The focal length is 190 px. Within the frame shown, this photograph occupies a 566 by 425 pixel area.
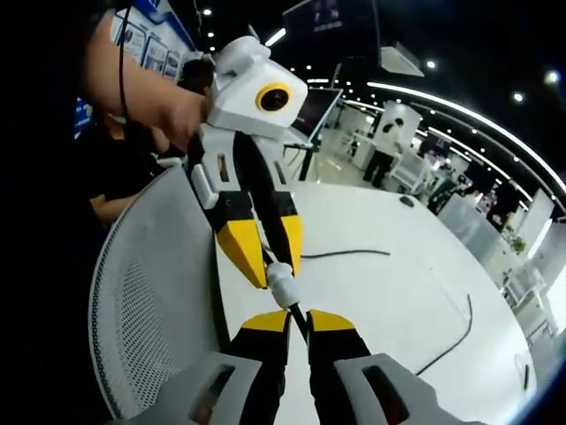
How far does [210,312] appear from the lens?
25.3 centimetres

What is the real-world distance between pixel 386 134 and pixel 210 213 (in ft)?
11.555

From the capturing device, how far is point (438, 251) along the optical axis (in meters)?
0.585

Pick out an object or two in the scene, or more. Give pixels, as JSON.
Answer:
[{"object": "cable", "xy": [300, 319]}]

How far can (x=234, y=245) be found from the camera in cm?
11.7

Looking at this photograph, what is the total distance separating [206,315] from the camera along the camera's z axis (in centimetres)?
24.2

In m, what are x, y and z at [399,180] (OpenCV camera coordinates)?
(1.713, -0.627, 2.575)

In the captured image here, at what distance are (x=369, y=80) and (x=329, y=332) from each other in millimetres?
5873

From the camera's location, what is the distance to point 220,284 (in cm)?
29.2

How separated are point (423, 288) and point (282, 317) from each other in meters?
0.500

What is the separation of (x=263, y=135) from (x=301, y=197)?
1.520 feet

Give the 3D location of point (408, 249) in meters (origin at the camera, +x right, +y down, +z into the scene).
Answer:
(0.392, 0.099, 0.535)

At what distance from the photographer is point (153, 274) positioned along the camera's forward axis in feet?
0.587

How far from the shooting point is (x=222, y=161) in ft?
0.419

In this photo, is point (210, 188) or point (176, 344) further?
point (176, 344)

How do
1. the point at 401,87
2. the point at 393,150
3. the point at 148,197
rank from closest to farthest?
1. the point at 148,197
2. the point at 393,150
3. the point at 401,87

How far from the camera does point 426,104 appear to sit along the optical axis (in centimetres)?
337.8

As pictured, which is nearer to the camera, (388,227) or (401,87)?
(388,227)
